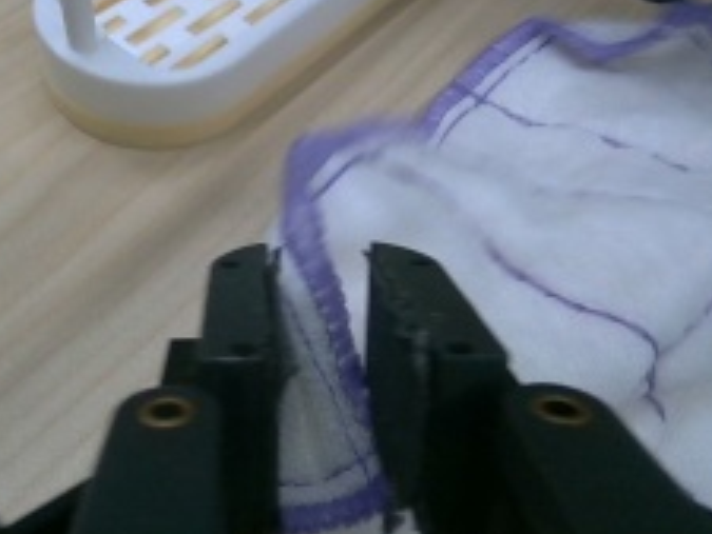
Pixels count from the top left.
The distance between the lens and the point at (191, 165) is 18.4 centimetres.
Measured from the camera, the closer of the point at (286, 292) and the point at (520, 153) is the point at (286, 292).
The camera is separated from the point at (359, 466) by 9.4 centimetres.
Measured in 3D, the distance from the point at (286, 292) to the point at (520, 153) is 11.4 centimetres.
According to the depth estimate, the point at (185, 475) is 6.0 centimetres from the camera.
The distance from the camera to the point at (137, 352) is 15.3 centimetres.
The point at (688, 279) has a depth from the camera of 17.4 centimetres.
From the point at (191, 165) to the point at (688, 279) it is 12.7 centimetres.
